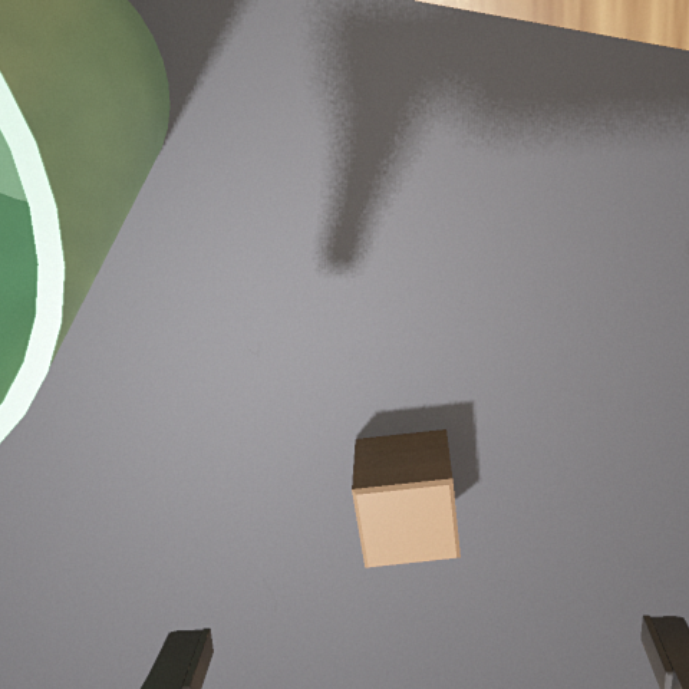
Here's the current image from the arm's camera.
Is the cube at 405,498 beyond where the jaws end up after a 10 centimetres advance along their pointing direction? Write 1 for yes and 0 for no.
0
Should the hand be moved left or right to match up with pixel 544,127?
Right.
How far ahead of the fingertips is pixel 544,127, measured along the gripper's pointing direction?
0.09 metres.
